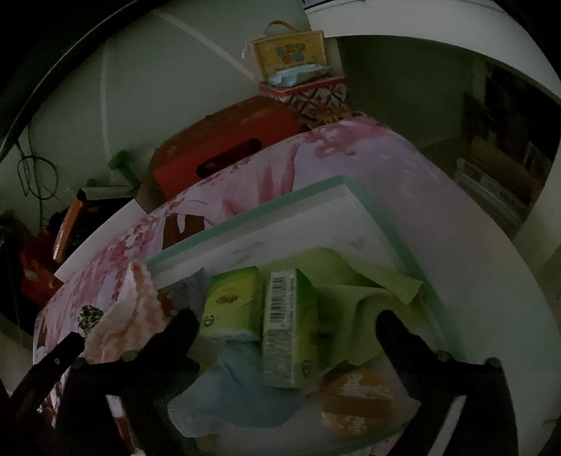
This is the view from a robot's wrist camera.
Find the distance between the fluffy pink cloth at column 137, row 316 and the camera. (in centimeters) About 15.0 cm.
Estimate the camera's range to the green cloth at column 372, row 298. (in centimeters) About 13.3 cm.
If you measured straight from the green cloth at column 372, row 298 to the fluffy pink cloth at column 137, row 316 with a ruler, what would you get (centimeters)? About 19.0 cm.
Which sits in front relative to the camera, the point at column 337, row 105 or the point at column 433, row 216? The point at column 433, row 216.
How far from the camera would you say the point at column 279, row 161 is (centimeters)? About 32.2 cm.
